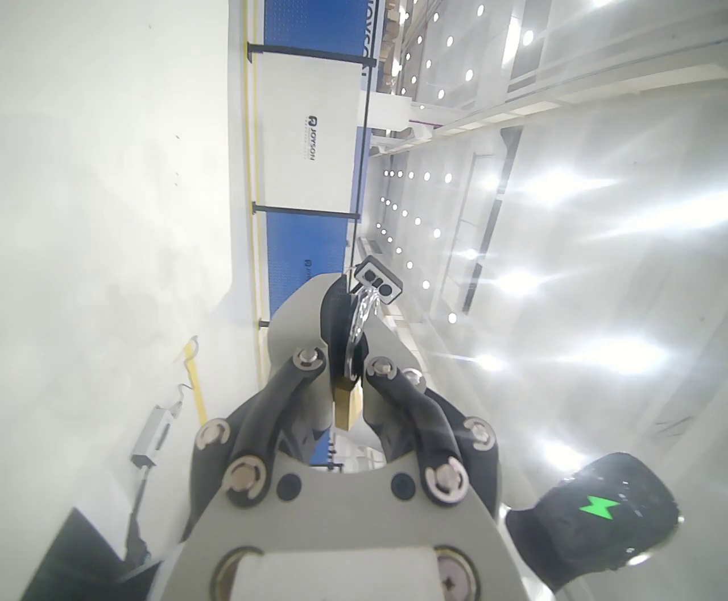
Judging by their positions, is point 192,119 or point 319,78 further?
point 319,78

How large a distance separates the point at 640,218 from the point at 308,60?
4740 millimetres

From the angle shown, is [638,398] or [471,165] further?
[471,165]

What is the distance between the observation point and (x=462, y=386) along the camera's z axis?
6.853m

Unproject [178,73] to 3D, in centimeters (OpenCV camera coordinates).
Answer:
(-24.1, -31.3, 35.1)

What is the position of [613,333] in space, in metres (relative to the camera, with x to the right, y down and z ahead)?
(3.997, 0.515, 3.965)

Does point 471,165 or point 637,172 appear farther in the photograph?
point 471,165

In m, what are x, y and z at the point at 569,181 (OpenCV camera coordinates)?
(3.696, -2.030, 4.473)

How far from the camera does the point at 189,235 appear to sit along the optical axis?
445mm

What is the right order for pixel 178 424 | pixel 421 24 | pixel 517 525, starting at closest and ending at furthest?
pixel 517 525, pixel 178 424, pixel 421 24

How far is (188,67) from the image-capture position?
1.221 ft

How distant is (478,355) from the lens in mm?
6474

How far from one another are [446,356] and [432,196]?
4721 millimetres

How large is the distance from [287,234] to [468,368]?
5666 millimetres

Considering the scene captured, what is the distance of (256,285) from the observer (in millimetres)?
3421

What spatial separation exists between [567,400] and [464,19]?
873.2 centimetres

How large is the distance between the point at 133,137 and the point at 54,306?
200mm

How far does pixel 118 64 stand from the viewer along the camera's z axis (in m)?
0.242

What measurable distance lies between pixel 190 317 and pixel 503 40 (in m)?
7.638

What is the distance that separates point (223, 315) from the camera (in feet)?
7.732

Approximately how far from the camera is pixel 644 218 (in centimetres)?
351.4

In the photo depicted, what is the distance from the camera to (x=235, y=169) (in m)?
2.485

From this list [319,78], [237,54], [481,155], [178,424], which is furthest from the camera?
[481,155]
